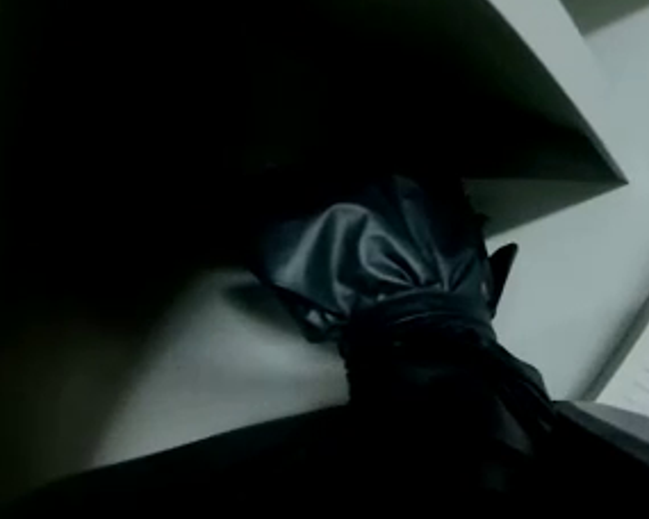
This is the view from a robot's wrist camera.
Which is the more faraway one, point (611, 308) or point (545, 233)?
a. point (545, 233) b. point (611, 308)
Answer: a. point (545, 233)
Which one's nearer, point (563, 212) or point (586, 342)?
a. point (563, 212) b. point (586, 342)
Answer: b. point (586, 342)
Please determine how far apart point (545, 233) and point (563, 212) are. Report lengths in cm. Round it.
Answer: 2 cm.
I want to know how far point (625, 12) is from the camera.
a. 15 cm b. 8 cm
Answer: a. 15 cm
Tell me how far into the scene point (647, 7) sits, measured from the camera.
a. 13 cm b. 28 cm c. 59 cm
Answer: a. 13 cm
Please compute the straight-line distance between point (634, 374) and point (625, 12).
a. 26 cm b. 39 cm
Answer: a. 26 cm
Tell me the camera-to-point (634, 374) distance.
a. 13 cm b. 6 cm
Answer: a. 13 cm
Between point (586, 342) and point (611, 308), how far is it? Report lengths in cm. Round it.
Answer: 3 cm.
